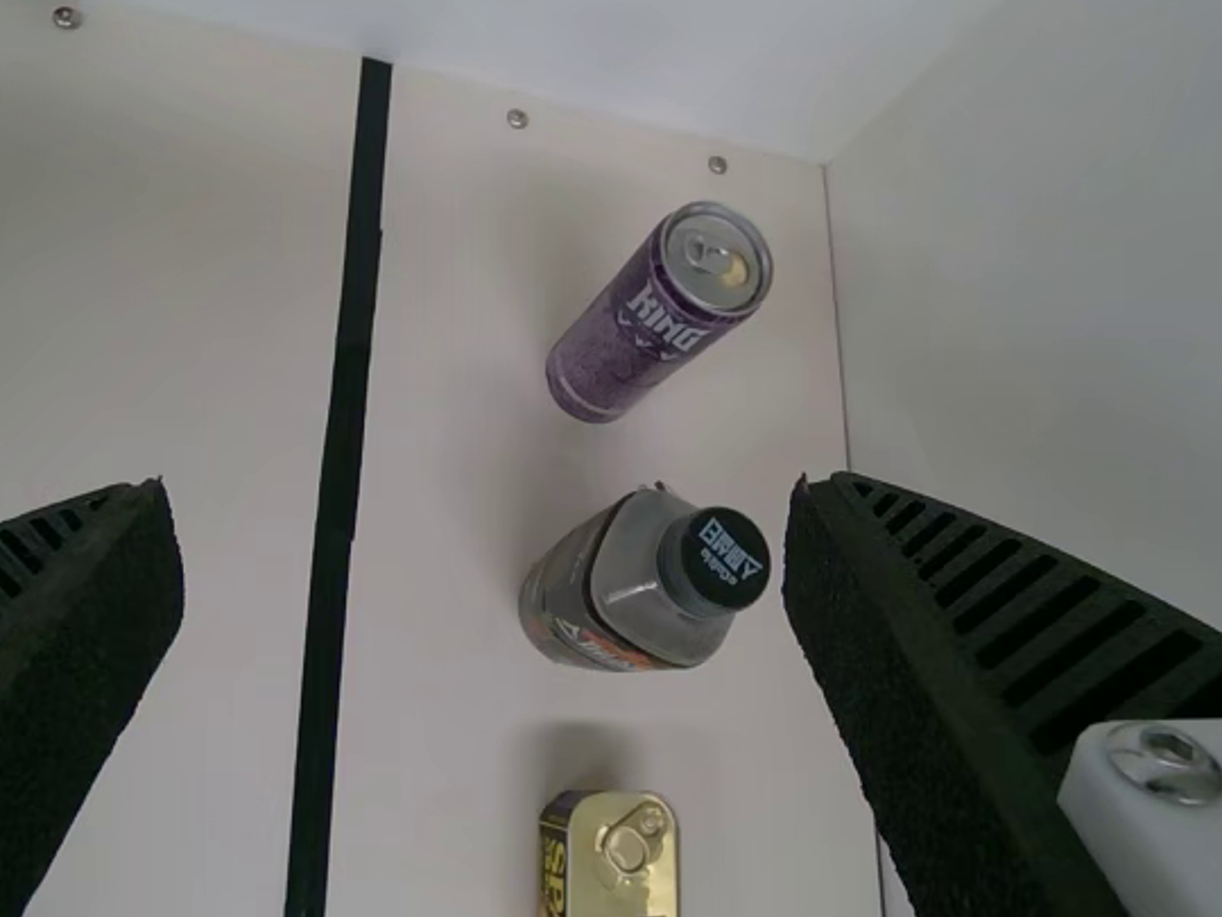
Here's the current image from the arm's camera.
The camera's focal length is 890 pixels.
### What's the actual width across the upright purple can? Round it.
5cm.

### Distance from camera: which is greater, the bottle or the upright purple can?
The upright purple can.

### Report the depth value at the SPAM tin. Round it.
40cm.

